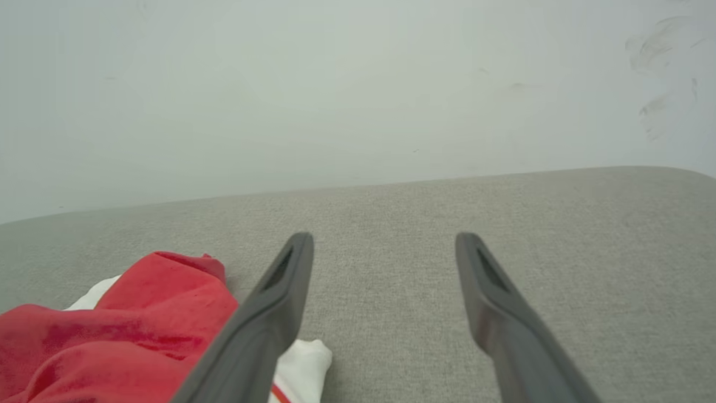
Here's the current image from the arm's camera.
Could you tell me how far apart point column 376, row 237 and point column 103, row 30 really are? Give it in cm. 56.5 centimetres.
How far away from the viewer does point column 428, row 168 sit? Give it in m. 0.619 metres.
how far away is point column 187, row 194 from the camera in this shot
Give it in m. 0.715 metres.
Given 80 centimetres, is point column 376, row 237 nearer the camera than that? Yes.
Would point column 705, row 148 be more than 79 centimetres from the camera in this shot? No.
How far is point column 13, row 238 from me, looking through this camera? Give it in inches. 20.2 inches.
